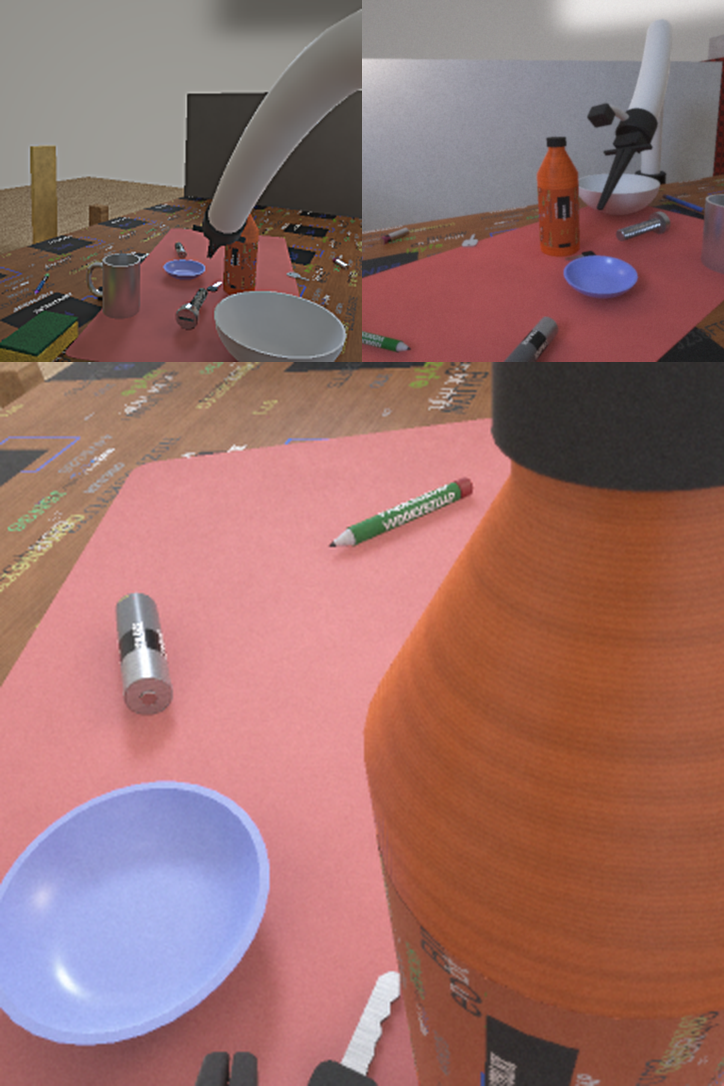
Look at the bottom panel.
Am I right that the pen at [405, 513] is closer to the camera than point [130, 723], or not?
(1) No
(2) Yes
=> 1
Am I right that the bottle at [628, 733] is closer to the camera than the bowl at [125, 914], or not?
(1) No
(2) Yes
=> 2
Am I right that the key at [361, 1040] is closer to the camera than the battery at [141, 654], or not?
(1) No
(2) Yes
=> 2
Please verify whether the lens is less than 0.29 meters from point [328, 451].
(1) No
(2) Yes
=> 1
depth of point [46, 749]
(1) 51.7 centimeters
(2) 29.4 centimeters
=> 2
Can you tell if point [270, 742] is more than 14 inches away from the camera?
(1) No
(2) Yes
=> 1
